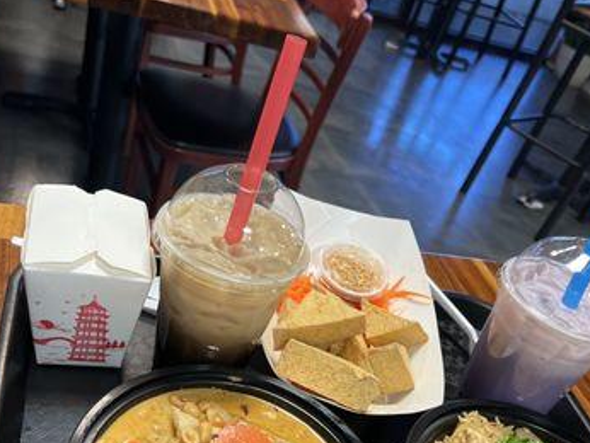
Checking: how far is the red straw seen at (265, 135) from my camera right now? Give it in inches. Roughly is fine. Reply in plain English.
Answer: Depth: 20 in.
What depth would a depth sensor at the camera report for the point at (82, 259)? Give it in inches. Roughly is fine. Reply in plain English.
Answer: 21 in.
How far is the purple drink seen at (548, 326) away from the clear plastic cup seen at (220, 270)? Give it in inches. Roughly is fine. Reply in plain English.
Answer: Around 9 in.
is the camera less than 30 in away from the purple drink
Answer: Yes.
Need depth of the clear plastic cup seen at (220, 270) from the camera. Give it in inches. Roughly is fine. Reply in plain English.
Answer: Somewhere near 22 in.
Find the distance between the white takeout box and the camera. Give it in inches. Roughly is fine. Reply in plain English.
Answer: The depth is 21 in.
